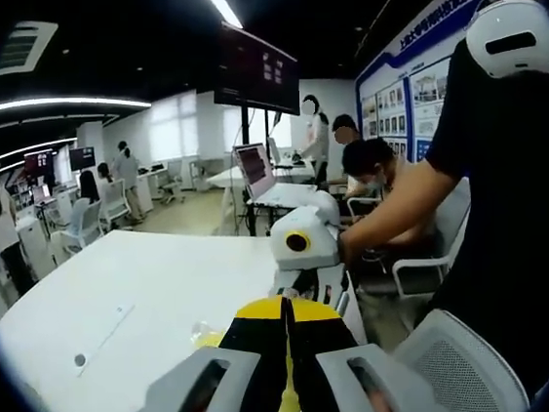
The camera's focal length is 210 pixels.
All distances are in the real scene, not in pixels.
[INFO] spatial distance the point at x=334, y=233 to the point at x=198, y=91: 529.2 cm
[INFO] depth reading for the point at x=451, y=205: 72.5 cm
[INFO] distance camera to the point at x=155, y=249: 71.8 cm
